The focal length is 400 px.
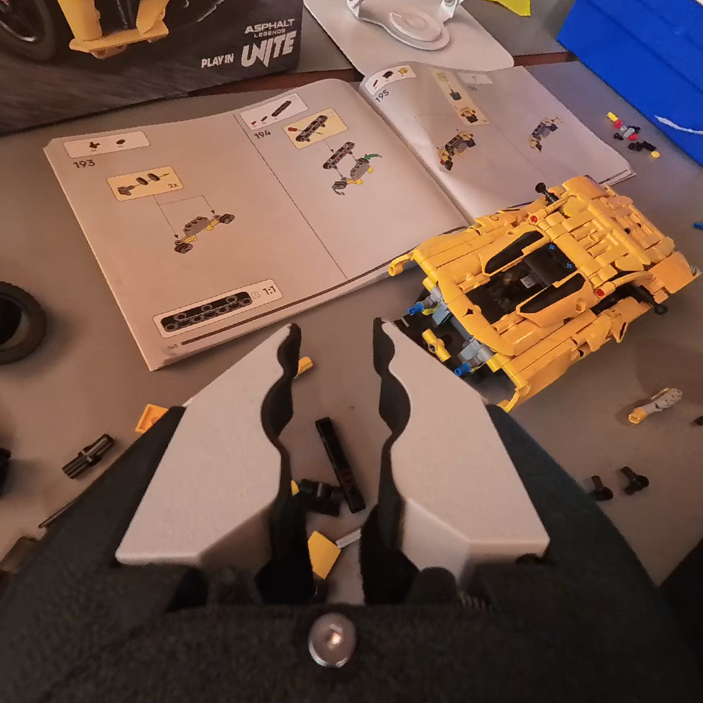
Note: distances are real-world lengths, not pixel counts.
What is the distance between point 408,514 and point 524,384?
0.179 metres

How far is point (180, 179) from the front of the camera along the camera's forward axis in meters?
0.288

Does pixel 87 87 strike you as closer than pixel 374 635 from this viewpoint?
No

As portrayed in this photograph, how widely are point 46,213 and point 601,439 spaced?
0.400 m

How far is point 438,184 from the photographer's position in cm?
34.7

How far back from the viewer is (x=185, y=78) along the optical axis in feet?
1.062

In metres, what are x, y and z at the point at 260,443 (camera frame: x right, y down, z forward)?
(-0.019, 0.020, 0.083)

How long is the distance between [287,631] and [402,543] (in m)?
0.030

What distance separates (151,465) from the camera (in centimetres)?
7.7

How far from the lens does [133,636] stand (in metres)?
0.048

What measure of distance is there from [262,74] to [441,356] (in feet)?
1.005

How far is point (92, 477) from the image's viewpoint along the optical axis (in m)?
0.194

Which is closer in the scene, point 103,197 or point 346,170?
point 103,197

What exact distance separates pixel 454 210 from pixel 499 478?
0.293 meters

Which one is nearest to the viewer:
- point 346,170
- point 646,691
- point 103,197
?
point 646,691

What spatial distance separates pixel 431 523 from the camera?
0.221ft

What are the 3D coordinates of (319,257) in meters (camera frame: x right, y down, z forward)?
(-0.022, -0.067, 0.286)

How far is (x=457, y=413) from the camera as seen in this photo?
0.092m

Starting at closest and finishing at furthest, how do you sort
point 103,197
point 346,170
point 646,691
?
point 646,691
point 103,197
point 346,170

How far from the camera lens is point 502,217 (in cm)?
28.9

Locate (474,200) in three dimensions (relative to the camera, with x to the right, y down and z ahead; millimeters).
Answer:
(103, -125, 336)

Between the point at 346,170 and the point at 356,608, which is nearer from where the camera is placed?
the point at 356,608

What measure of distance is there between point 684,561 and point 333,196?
0.340 metres
